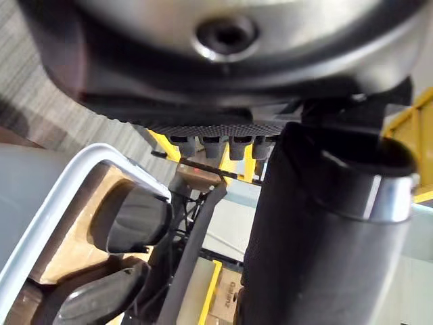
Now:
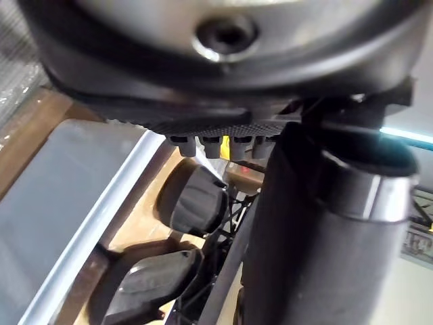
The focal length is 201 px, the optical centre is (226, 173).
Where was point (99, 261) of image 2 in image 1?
[31, 296]
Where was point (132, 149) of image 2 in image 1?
[55, 181]
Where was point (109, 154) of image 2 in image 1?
[31, 185]
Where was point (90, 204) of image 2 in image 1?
[14, 240]
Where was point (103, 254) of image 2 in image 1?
[36, 288]
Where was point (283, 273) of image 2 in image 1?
on the gripper
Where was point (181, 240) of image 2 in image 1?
[124, 257]
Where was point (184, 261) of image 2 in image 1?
[128, 276]
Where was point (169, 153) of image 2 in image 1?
[99, 178]
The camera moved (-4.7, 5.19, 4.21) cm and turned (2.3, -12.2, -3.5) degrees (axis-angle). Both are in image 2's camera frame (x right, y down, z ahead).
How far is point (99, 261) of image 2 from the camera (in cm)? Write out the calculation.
Same point in image 1: (31, 296)
Lens distortion: too large to triangulate
Estimated depth ≈ 34.5 cm
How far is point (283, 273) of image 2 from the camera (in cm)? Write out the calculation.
Same point in image 1: it moves with the camera, so can't triangulate
Estimated depth ≈ 4.9 cm
